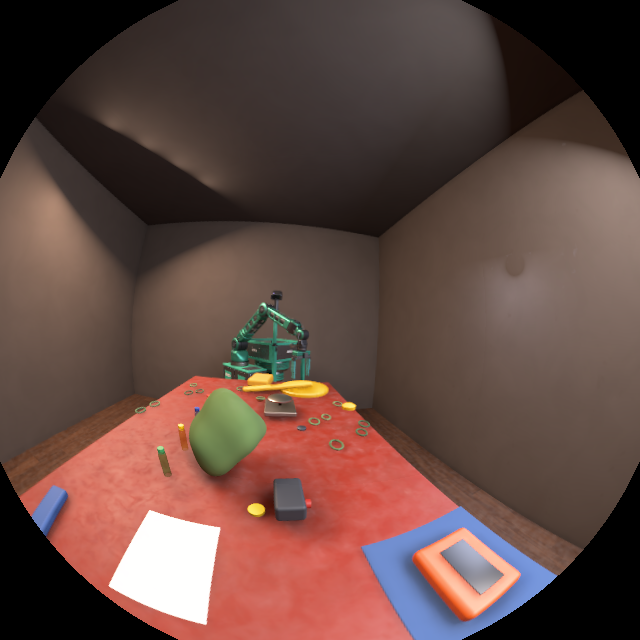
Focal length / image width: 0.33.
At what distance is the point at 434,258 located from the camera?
1.756 meters

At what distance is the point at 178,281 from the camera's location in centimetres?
236.2

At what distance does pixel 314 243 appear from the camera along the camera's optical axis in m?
2.752

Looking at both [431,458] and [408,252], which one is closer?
[431,458]

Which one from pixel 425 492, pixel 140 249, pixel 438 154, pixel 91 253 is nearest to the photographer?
pixel 425 492

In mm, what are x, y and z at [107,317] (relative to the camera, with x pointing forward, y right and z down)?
(1632, -2588, -30)

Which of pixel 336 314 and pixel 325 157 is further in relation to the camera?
pixel 336 314

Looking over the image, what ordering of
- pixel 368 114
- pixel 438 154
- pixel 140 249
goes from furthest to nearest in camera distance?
pixel 140 249
pixel 438 154
pixel 368 114

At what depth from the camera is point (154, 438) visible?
1.517 ft

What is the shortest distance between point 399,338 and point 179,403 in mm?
2237

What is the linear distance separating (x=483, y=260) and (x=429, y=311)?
0.761 metres

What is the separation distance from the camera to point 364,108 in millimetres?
843

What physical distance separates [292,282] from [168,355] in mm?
1978

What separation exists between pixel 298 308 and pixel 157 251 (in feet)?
7.412

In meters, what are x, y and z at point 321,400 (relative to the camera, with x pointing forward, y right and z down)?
(1.094, 0.008, 0.440)

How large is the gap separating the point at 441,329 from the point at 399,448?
1205 mm

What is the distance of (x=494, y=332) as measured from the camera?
1.095 metres

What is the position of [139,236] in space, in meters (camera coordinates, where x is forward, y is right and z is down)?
(2.089, -2.616, -1.210)

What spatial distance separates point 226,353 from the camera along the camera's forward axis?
2.482 metres

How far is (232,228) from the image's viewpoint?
252.8 cm

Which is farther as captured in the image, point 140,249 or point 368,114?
point 140,249

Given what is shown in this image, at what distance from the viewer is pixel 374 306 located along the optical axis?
9.518 ft

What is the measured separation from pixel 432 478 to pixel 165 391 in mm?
3238
